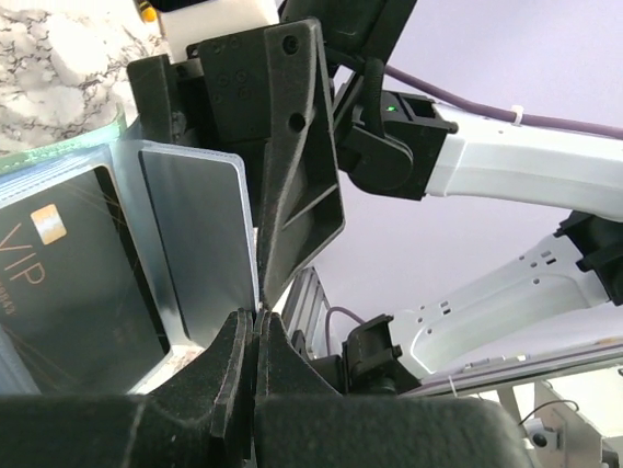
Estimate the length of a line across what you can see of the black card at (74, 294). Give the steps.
Physical size ~ 5.2 cm
Edge pixels: (2, 325), (140, 266)
Apparent size = sqrt((140 - 2)**2 + (325 - 266)**2) = 150 px
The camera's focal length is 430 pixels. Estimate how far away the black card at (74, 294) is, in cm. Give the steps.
Distance = focal length * physical size / apparent size = 430 * 5.2 / 150 = 14.9 cm
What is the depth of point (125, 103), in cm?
35.9
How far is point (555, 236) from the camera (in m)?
0.401
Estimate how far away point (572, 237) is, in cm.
38.8
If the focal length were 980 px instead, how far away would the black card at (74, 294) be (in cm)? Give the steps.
Distance = focal length * physical size / apparent size = 980 * 5.2 / 150 = 34.0 cm
